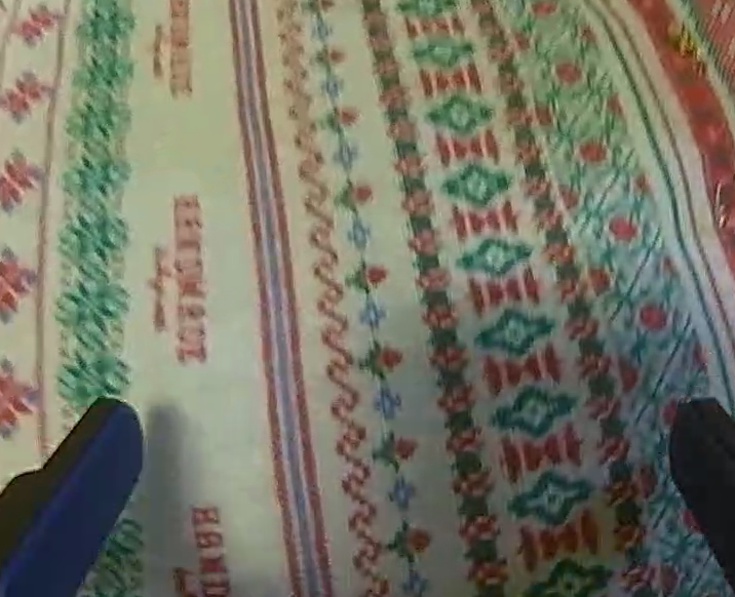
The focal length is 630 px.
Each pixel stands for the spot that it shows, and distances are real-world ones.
Going straight from the spot at pixel (158, 305) to the spot at pixel (695, 183) covers 13.0 cm.
The distance from the camera to the spot at pixel (445, 300) comes out to 13.1 cm.
The straight-line distance between the spot at pixel (93, 277) and the spot at pixel (445, 300) is 8.0 cm.
The distance of the spot at pixel (324, 39) from the spot at pixel (301, 425) is about 9.4 cm.
